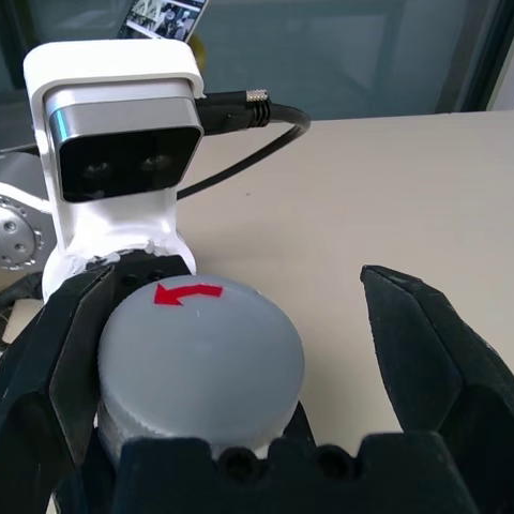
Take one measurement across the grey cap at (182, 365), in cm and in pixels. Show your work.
Physical size ≈ 5.1 cm
Opposite edges: (99, 374), (303, 354)
Size in the image = √((303 - 99)² + (374 - 354)²) = 205 px
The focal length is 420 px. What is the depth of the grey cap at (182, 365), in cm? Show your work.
Distance from the camera = focal length · physical size / size in the image = 420 · 5.1 / 205 = 10.4 cm
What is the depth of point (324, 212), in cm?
47.5
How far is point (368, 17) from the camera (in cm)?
108.8
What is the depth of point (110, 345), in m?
0.104
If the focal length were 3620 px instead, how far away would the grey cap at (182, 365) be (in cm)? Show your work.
Distance from the camera = focal length · physical size / size in the image = 3620 · 5.1 / 205 = 90.1 cm
